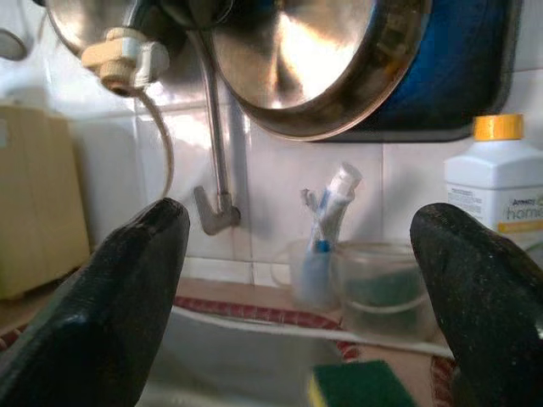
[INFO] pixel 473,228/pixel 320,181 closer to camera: Pixel 473,228
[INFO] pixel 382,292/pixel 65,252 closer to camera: Pixel 382,292
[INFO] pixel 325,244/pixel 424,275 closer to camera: Pixel 424,275
